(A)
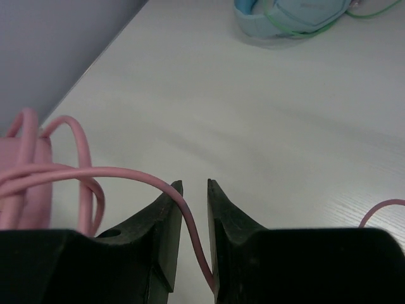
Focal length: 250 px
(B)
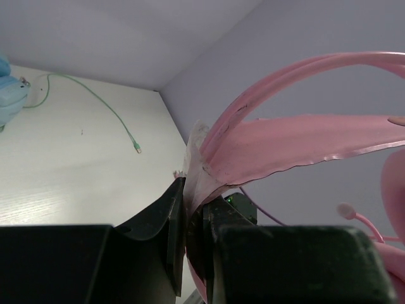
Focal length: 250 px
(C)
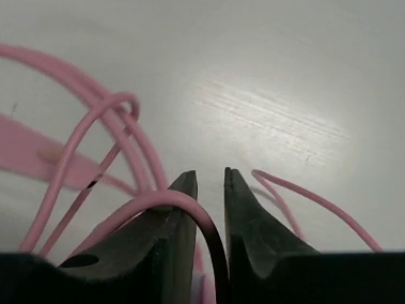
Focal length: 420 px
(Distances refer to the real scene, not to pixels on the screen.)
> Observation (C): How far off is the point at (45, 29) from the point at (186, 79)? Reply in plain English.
The distance is about 124 mm.
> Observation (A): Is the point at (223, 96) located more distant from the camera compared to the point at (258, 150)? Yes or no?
yes
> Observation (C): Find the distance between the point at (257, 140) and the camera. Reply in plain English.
369 mm or so.
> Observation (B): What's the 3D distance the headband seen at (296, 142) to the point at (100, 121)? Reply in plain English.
Roughly 695 mm.
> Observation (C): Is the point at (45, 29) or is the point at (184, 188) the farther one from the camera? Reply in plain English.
The point at (45, 29), by depth.
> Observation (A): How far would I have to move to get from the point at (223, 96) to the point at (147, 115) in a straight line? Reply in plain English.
It comes to 149 mm.
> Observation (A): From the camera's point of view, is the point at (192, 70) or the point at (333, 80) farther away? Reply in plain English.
The point at (192, 70), I'd say.
